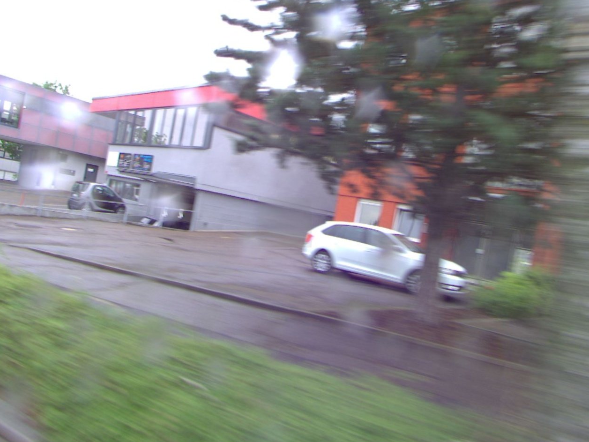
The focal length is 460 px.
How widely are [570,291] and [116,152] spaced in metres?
26.9

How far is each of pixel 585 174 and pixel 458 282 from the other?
911cm

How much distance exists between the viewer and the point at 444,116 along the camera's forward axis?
562 cm

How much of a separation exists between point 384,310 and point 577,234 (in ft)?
18.3

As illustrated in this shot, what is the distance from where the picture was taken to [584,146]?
2391mm

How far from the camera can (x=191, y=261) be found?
417 inches

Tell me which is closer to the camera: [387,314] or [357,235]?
[387,314]

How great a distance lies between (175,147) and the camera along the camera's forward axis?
21964 millimetres

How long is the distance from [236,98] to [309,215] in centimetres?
1956

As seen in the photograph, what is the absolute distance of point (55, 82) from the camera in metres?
42.6

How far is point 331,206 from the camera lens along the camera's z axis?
26.6 m

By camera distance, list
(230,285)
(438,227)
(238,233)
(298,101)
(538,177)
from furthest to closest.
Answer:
(238,233) > (230,285) > (438,227) > (538,177) > (298,101)

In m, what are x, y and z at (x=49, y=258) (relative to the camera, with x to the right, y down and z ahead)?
(-4.68, 0.68, 8.58)

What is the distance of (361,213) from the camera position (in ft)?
66.8

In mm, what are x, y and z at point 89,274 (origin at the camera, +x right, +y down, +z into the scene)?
(-3363, 840, 7411)

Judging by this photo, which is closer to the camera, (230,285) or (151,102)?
(230,285)

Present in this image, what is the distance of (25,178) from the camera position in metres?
35.2

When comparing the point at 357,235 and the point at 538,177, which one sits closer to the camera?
the point at 538,177

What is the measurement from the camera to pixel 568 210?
7.89 feet

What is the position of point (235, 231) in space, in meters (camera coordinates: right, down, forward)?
(-2.83, 0.47, 21.87)

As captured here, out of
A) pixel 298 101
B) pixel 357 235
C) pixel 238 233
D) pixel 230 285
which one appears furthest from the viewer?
pixel 238 233

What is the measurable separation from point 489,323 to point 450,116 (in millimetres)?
4360

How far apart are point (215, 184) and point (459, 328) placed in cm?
1534
